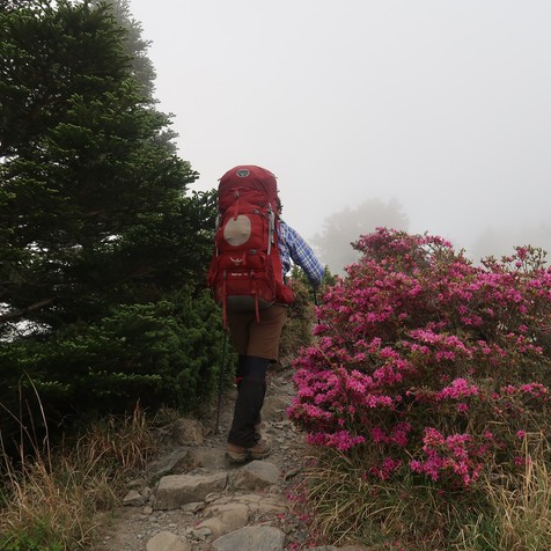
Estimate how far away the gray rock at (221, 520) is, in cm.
331.6
